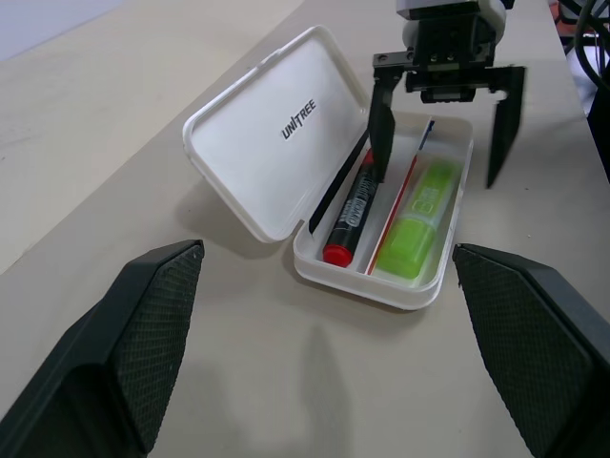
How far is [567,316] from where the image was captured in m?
0.06

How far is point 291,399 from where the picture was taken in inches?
7.21

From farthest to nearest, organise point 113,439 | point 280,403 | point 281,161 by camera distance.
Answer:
point 281,161 > point 280,403 > point 113,439

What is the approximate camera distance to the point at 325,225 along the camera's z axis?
0.25m

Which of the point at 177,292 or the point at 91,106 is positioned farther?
the point at 91,106

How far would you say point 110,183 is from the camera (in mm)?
332

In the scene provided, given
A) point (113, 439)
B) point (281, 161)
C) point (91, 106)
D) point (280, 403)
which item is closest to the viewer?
point (113, 439)

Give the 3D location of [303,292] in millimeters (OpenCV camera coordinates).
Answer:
(-1, 37, 224)

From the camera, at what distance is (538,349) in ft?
0.22

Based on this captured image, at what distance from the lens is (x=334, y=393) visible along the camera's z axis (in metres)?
0.18

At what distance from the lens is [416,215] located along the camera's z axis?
23.8 centimetres

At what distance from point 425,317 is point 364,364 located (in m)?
0.04

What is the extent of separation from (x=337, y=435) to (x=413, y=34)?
0.749 ft

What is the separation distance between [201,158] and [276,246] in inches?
3.04

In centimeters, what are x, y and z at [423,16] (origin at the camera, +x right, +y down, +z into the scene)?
(7.0, -12.6, 21.7)

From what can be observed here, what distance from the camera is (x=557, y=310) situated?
0.06 meters

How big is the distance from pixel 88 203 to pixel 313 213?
201 mm

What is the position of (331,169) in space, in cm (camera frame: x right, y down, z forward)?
(1.9, -4.5, 27.5)

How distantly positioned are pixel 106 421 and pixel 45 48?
715 mm

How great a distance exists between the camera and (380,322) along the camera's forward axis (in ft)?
0.68

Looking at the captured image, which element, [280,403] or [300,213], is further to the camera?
[300,213]

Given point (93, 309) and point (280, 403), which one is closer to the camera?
point (93, 309)

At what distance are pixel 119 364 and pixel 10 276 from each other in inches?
11.08
